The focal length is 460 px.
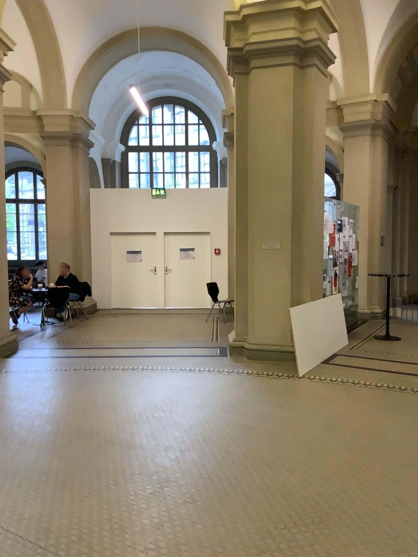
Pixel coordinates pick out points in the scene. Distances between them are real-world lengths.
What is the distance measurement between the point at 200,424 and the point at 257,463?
2.77ft

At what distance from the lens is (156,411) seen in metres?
4.35

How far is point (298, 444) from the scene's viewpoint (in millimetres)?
3629

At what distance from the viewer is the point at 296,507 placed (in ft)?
9.02

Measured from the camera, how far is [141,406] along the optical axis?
4.47 m

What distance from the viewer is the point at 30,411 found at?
4363 mm

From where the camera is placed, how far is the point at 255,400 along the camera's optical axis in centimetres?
464

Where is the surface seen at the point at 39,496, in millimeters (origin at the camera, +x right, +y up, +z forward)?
(-1057, -1358, 2871)

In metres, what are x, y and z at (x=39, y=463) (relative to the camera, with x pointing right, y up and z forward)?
(-1.22, -1.33, 3.31)

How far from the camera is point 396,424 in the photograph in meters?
4.03

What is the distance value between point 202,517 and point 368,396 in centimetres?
269

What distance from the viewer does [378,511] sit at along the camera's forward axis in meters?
2.70

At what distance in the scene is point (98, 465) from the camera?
327 centimetres

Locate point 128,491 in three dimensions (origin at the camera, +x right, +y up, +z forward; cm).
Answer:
(-51, -136, 293)
